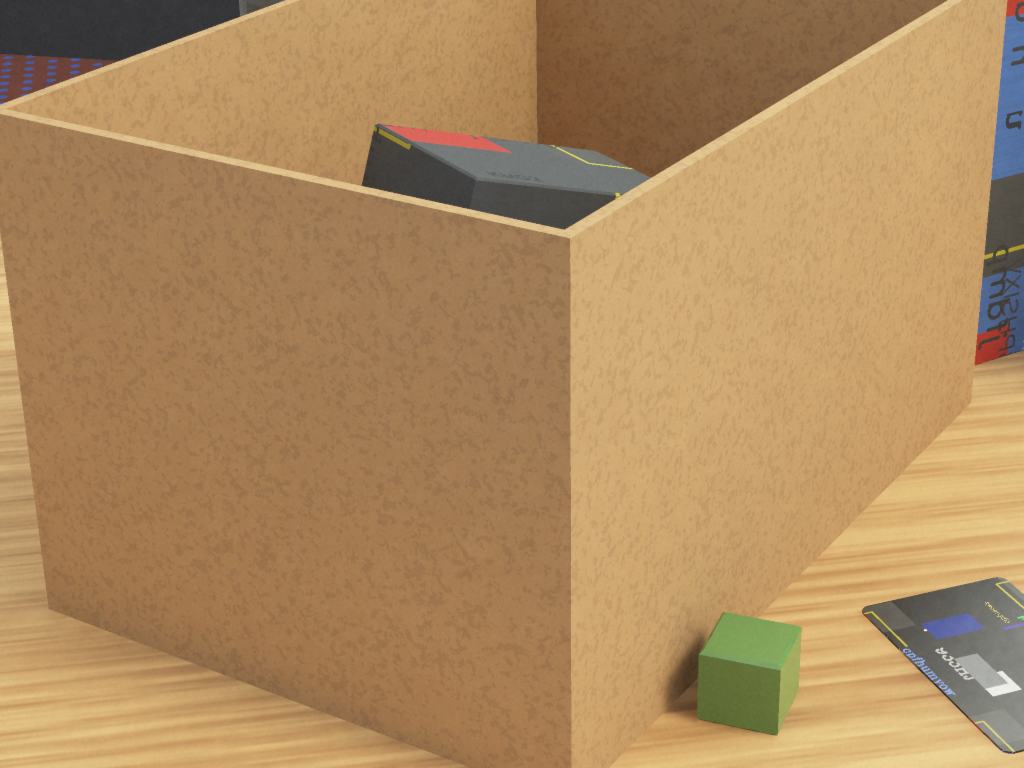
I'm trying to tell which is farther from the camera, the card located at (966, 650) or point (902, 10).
Point (902, 10).
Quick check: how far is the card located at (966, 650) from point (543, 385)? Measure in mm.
197 millimeters.
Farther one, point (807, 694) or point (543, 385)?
Point (807, 694).
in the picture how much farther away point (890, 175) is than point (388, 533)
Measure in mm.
100 millimeters.
